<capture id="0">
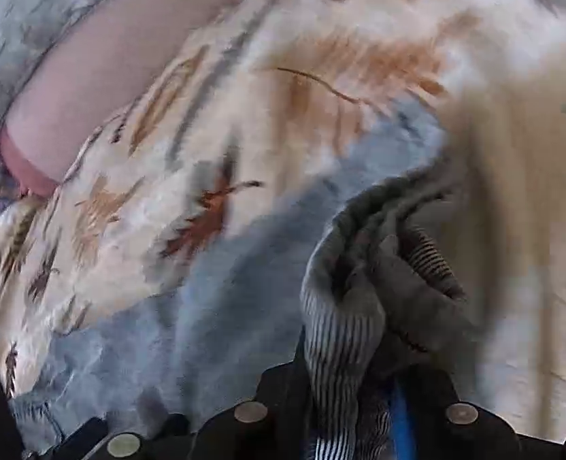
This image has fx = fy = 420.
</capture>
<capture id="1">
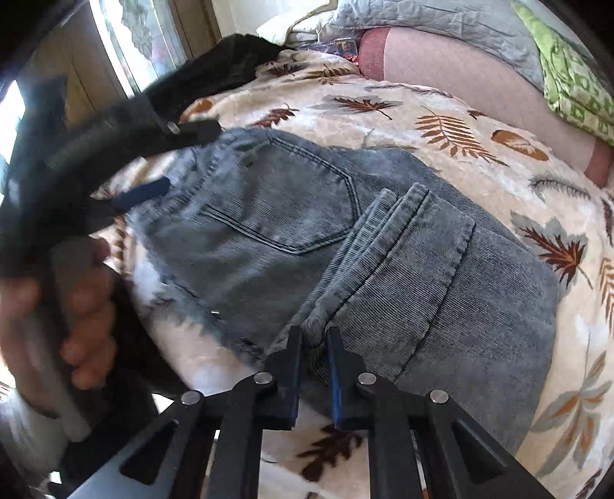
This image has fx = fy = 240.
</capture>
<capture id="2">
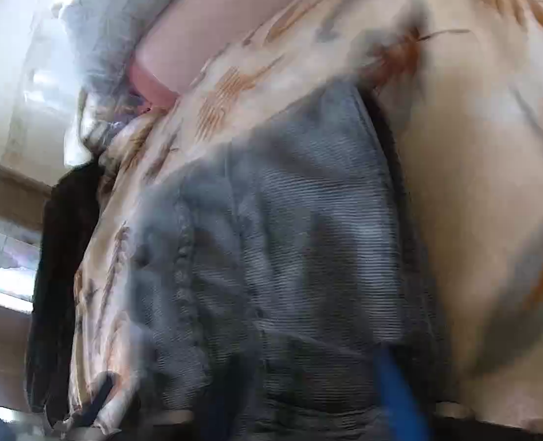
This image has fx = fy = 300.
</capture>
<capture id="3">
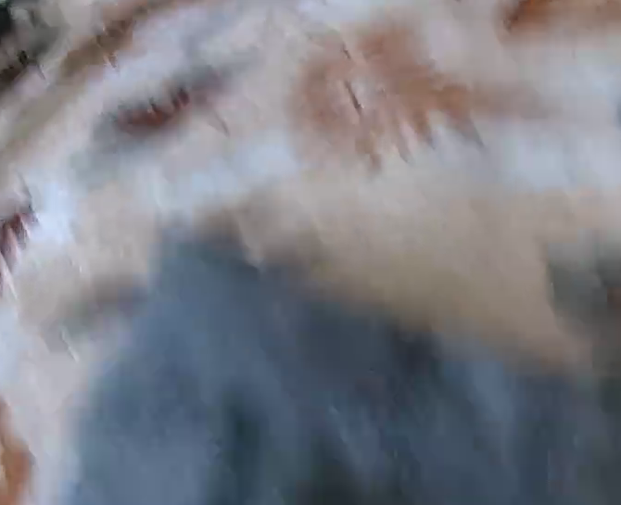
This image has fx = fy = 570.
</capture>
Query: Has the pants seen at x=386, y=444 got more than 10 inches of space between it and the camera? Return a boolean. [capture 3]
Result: False
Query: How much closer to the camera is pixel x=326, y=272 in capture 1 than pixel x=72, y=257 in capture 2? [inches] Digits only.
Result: 18.9
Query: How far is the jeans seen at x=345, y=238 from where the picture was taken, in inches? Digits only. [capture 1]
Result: 7.0
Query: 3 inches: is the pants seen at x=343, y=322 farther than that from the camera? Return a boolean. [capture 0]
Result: True
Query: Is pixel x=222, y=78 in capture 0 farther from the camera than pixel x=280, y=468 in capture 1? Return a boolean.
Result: True
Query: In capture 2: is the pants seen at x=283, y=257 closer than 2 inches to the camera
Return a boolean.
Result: False
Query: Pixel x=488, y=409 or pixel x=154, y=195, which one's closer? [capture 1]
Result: pixel x=488, y=409
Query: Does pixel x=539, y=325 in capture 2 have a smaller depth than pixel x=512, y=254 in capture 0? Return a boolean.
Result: True
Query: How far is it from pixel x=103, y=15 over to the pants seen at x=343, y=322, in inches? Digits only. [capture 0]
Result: 26.6
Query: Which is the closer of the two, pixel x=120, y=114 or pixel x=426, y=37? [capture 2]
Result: pixel x=426, y=37
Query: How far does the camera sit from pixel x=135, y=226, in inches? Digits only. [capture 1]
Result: 7.6
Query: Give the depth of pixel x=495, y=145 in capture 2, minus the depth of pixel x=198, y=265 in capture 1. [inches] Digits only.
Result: -2.2
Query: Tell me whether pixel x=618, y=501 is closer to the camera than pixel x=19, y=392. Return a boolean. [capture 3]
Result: True
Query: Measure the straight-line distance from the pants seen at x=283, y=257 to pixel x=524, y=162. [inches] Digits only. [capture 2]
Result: 4.4
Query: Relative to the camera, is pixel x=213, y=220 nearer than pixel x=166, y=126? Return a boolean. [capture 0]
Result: True
